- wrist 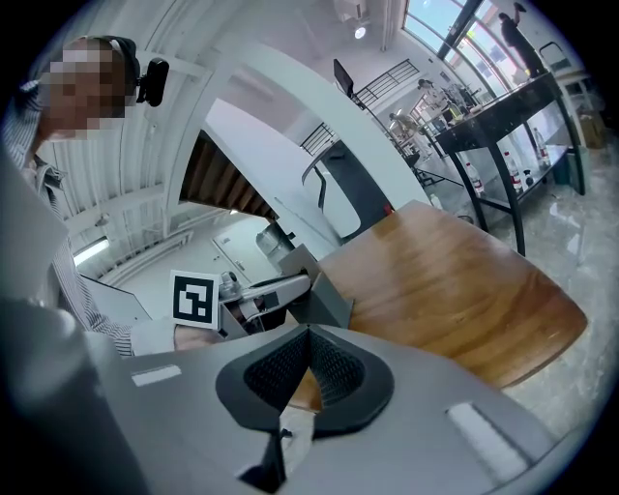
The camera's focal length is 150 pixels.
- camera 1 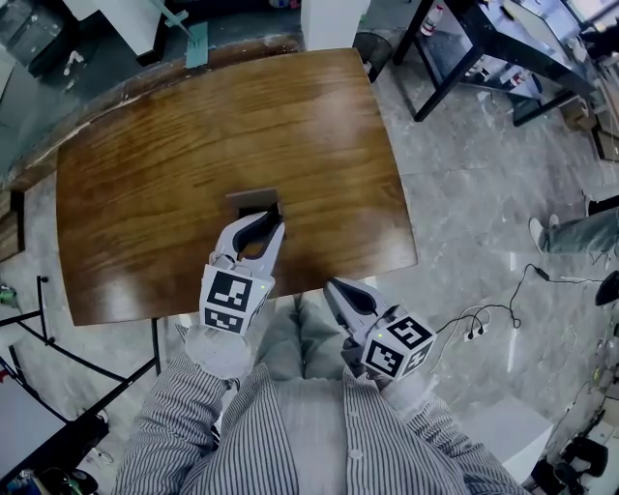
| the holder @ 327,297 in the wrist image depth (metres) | 0.2 |
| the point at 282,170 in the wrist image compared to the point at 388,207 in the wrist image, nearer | point at 388,207 in the wrist image |
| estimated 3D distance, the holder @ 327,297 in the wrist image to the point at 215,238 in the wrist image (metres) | 4.1 |
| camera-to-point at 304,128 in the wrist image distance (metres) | 4.9 |
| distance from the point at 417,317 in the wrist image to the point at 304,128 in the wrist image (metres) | 6.8 |
